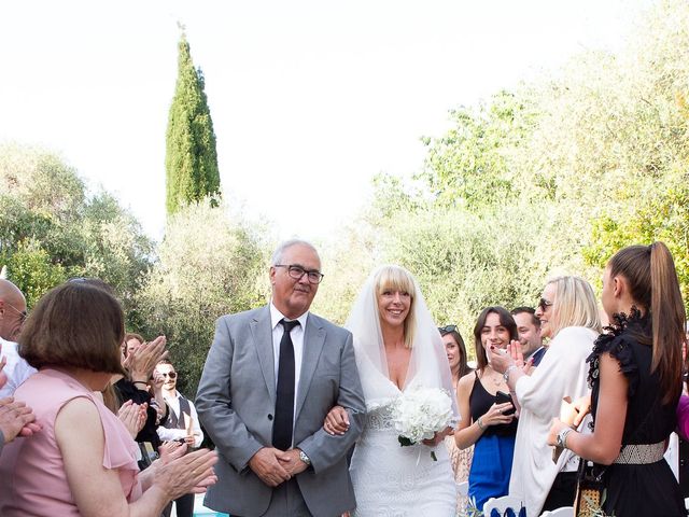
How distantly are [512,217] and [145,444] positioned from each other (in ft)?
77.1

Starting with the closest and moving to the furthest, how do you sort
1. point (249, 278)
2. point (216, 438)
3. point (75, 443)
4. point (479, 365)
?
point (75, 443), point (216, 438), point (479, 365), point (249, 278)

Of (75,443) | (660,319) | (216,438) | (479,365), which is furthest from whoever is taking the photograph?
(479,365)

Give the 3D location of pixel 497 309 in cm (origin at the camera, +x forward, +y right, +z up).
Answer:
(723, 129, -43)

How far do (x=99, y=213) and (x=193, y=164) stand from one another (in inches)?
210

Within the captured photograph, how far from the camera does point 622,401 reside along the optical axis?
3900 mm

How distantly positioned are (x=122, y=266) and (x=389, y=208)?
504 inches

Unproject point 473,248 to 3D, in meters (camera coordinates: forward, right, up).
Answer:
(27.70, 4.16, 0.33)

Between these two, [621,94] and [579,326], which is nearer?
[579,326]

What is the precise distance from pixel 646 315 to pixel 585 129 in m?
16.1

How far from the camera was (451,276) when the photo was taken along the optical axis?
27.2 meters

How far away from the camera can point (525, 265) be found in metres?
27.0

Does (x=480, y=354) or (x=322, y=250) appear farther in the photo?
(x=322, y=250)

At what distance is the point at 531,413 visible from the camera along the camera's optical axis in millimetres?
5859

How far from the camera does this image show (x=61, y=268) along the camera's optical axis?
2952cm

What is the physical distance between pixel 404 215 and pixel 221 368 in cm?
2583

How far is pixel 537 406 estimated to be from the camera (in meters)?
5.64

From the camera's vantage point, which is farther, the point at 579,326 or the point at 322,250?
the point at 322,250

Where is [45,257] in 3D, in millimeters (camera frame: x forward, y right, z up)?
(29531, -10289, 19)

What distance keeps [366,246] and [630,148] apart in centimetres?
1814

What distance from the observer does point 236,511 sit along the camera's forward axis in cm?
499

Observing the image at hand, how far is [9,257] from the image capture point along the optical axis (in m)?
29.3

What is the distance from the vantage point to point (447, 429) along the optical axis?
5.61 m
